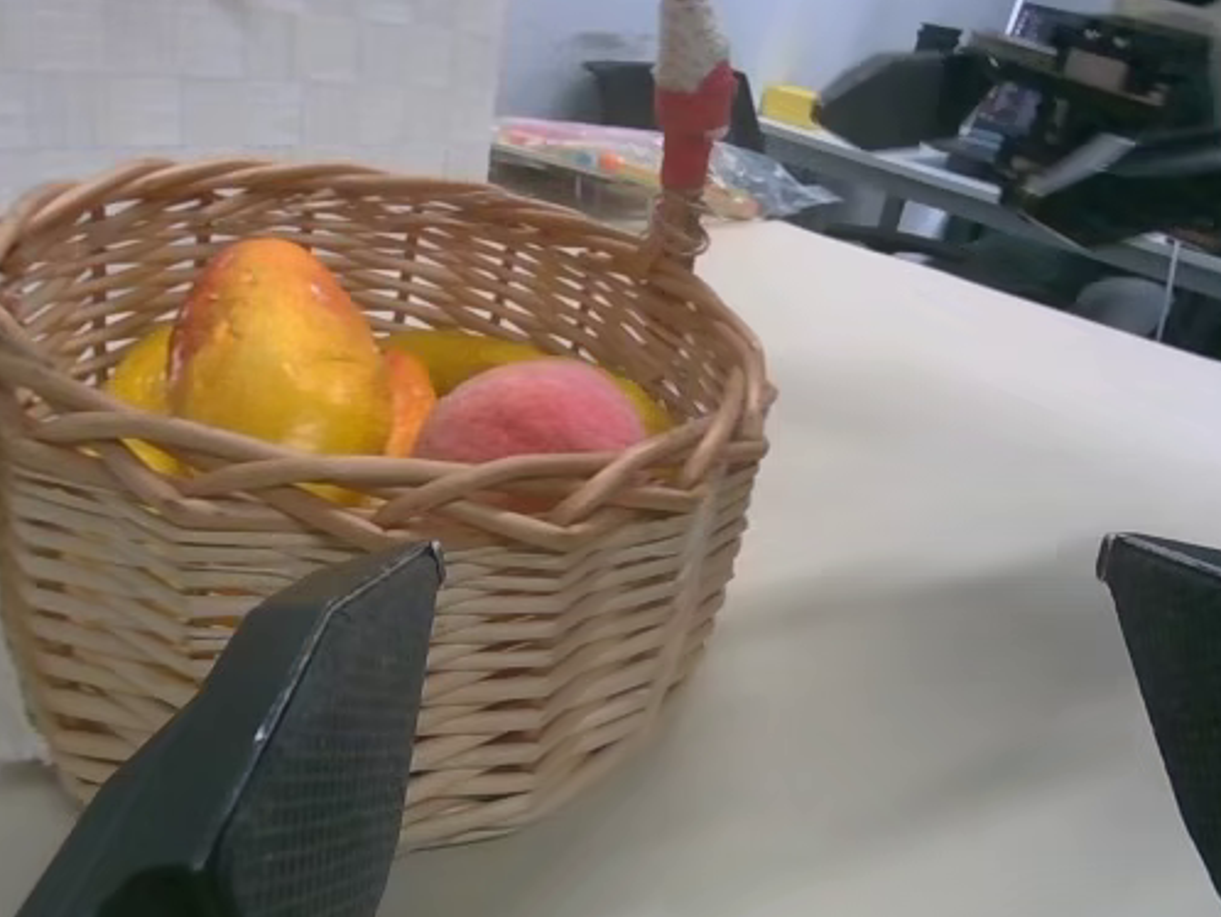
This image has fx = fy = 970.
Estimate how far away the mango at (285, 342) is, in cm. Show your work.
Actual span ≈ 5.2 cm
Edge pixels: (183, 314), (386, 371)
Span in the image = √((386 − 183)² + (371 − 314)²) = 211 px
Distance from the camera = focal length × actual span ÷ span in the image = 970 × 5.2 ÷ 211 = 23.9 cm
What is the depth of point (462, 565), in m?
0.18
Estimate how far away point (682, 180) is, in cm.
28.3
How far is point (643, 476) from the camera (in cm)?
19.8
